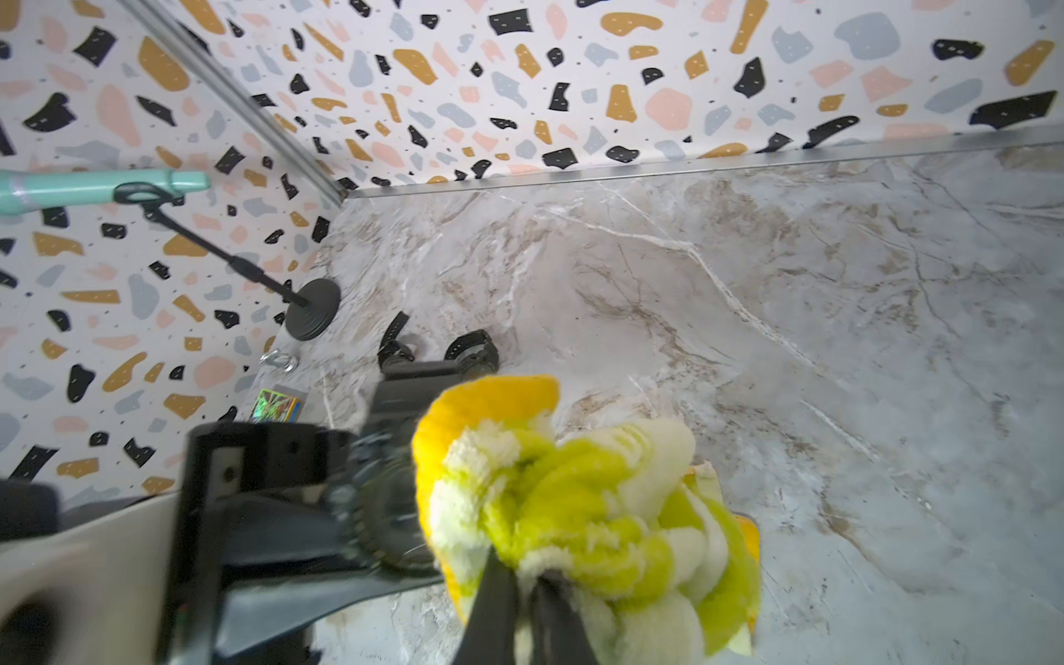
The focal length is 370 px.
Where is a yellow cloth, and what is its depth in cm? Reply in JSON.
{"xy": [545, 490], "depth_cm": 8.3}
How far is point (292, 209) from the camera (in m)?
0.771
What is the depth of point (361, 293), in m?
0.655
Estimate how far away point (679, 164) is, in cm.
52.9
